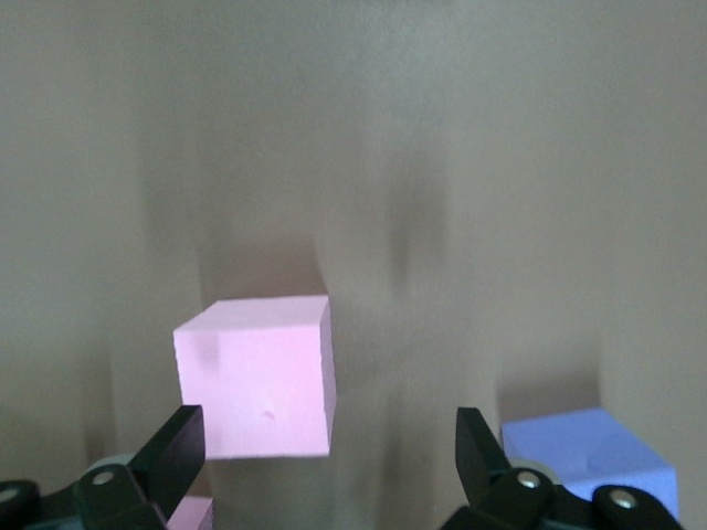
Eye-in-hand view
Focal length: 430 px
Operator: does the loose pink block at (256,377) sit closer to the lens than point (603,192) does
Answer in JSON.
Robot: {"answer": true}
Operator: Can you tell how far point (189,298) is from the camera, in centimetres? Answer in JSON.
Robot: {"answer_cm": 23.8}
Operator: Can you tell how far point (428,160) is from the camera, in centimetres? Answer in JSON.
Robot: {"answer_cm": 22.8}
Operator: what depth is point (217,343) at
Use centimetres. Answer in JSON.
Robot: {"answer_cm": 18.1}
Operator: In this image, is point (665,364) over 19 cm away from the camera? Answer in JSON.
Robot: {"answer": true}
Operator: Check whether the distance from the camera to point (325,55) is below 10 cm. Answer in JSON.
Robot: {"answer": false}
